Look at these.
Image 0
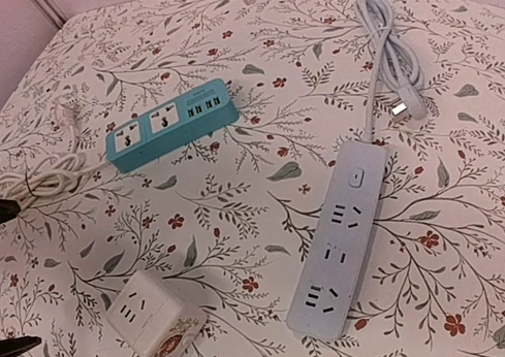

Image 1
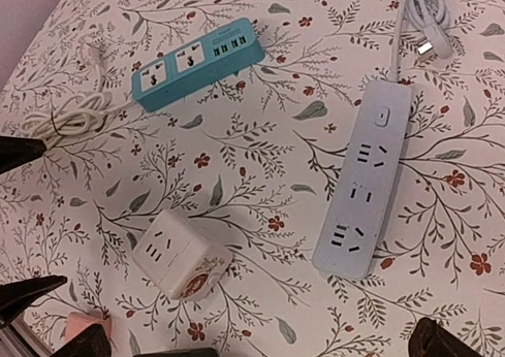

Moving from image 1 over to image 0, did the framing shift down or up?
up
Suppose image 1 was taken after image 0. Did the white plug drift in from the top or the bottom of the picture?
the bottom
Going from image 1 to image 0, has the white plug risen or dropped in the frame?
dropped
